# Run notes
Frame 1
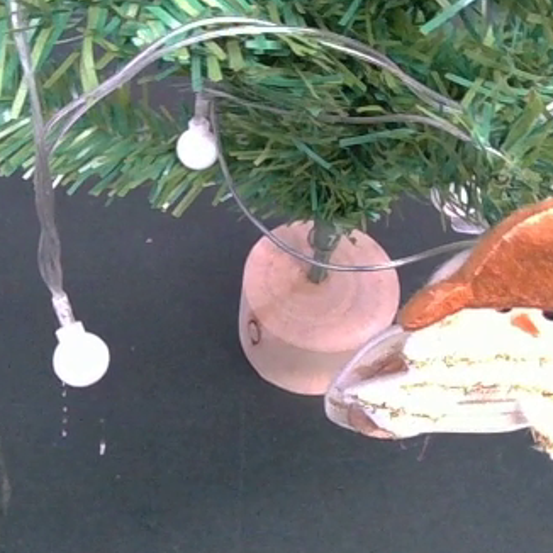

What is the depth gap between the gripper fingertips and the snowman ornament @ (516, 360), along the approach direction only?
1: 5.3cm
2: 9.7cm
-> 1
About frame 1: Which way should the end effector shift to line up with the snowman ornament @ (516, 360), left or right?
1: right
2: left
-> 1
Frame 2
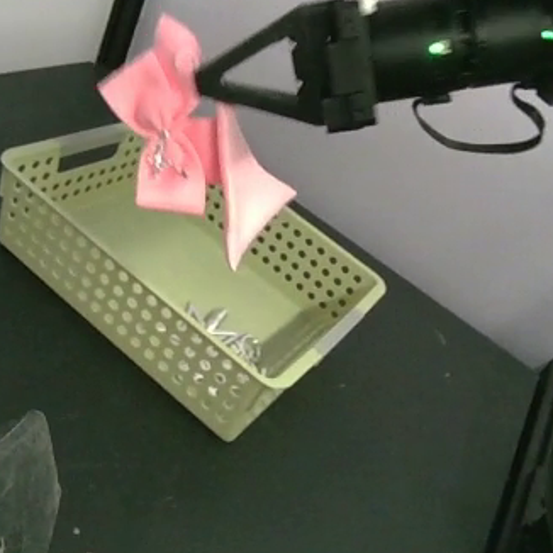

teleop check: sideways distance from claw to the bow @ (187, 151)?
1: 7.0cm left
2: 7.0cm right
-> 1
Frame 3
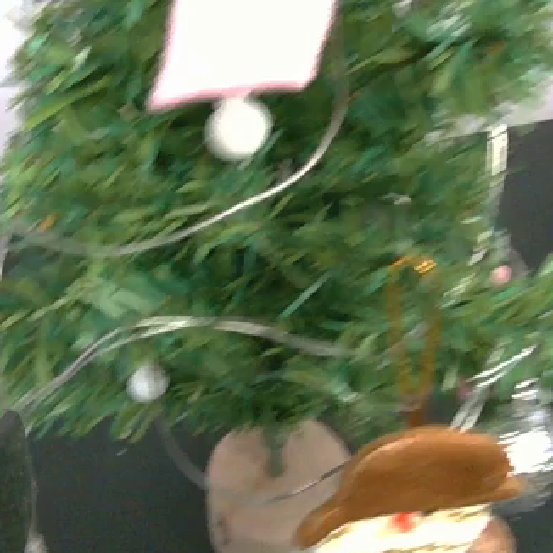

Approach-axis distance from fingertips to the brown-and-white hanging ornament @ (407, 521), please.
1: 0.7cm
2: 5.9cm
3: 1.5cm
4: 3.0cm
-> 2
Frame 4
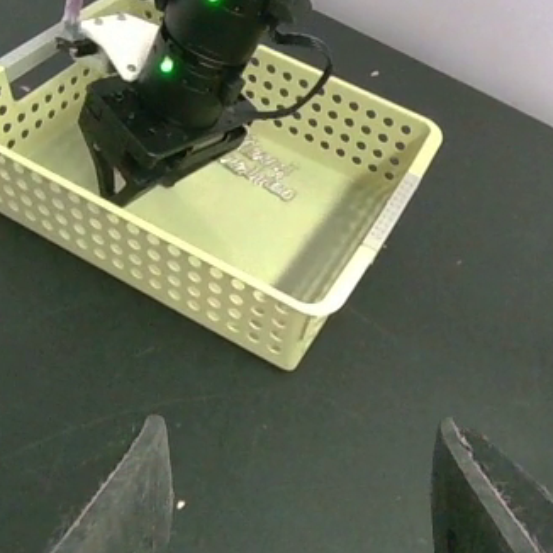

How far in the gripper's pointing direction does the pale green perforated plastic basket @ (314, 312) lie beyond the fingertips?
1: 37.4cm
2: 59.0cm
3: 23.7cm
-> 3
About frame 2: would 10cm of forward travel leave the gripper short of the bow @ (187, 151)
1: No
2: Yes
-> 2
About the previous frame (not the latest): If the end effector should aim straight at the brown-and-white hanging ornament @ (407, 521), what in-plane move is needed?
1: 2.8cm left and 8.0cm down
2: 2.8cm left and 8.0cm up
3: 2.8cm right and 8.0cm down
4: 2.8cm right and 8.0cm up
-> 3
